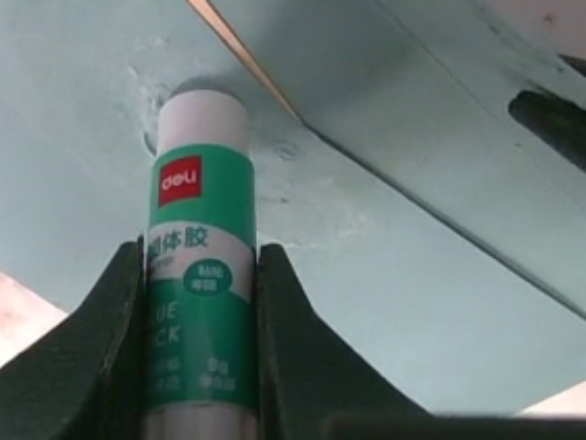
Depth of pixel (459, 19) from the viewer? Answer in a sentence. From the viewpoint of this photo, pixel (459, 19) is 15.0 cm away.
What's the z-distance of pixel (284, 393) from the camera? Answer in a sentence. Relative to the camera, pixel (284, 393) sits at a depth of 8.2 cm.
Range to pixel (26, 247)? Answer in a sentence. The range from the camera to pixel (26, 247) is 19.1 cm.
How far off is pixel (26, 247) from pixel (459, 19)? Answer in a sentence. A straight line from pixel (459, 19) to pixel (26, 247) would be 11.1 cm long.
